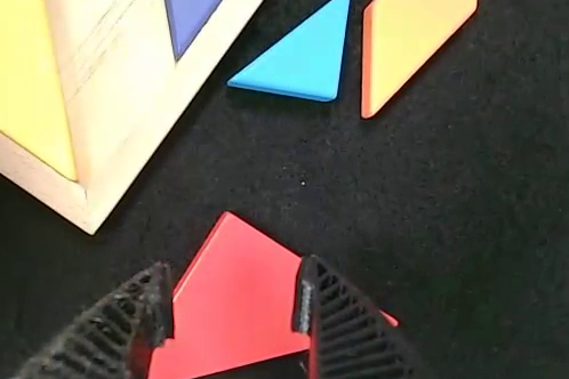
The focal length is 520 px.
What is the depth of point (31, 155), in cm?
16.0
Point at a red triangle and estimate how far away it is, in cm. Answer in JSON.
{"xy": [235, 311], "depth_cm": 16.5}
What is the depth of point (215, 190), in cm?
16.8
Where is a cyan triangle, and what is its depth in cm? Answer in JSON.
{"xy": [305, 55], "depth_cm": 16.0}
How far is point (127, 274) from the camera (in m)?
0.167
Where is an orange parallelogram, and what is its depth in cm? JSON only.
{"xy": [423, 22], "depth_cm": 16.4}
